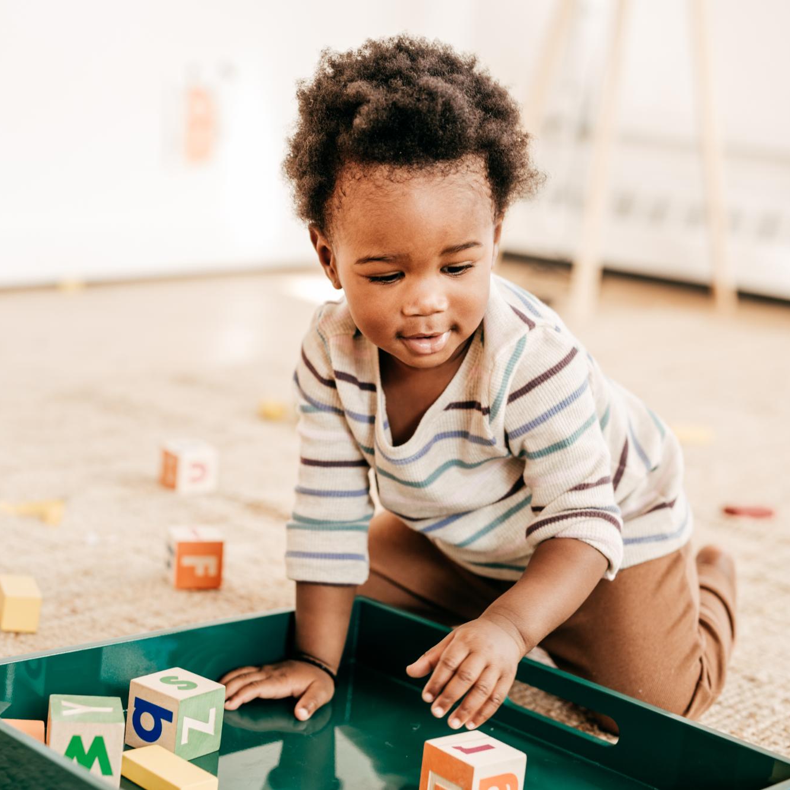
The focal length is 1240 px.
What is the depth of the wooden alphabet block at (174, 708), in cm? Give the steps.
Edge pixels: (126, 711), (223, 710)
True size ≈ 6.2 cm
Apparent size = √((223 − 126)² + (711 − 710)²) = 97 px
Depth = focal length × true size ÷ apparent size = 1240 × 6.2 ÷ 97 = 79.3 cm
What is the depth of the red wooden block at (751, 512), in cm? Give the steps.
Edge pixels: (721, 511), (774, 512)
True size ≈ 6.2 cm
Apparent size = √((774 − 721)² + (512 − 511)²) = 53 px
Depth = focal length × true size ÷ apparent size = 1240 × 6.2 ÷ 53 = 145.1 cm
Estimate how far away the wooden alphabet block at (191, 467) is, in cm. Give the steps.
Edge pixels: (160, 467), (218, 467)
True size ≈ 6.5 cm
Apparent size = 218 − 160 = 58 px
Depth = focal length × true size ÷ apparent size = 1240 × 6.5 ÷ 58 = 139.0 cm
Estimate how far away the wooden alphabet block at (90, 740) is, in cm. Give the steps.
Edge pixels: (116, 696), (116, 788)
True size ≈ 5.5 cm
Apparent size = 788 − 696 = 92 px
Depth = focal length × true size ÷ apparent size = 1240 × 5.5 ÷ 92 = 74.1 cm
